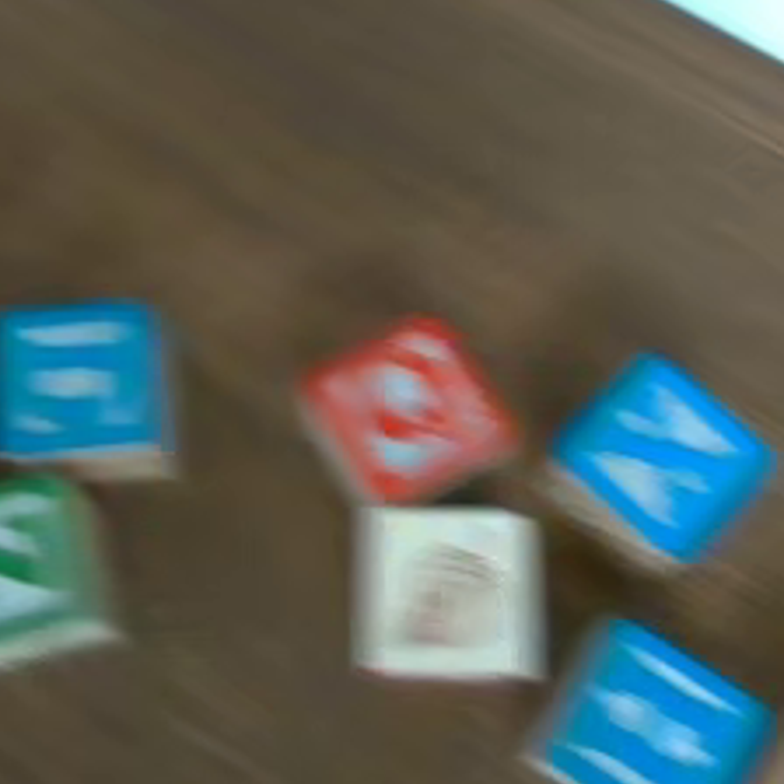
Suppose the arm on whichever side of the frame is closer handles the blue-faced cube at <659, 470>. Is that the right-side arm? Return JSON.
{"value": "yes"}
Which way does the blue-faced cube at <659, 470> travel if it's shoved inward, toward the photo's middle, left or right? Return JSON.
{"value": "left"}
